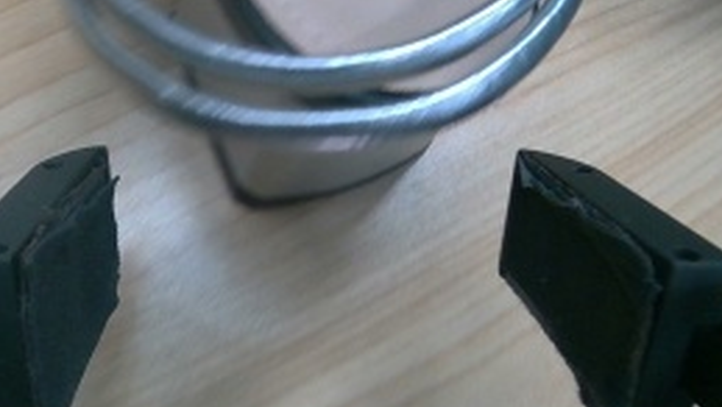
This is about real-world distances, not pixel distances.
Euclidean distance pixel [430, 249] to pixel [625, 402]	6.4 cm
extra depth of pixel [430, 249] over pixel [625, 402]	5.9 cm
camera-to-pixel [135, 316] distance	11.5 cm
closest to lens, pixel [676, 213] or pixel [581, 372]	Pixel [581, 372]
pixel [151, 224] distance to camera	12.2 cm
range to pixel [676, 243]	7.8 cm
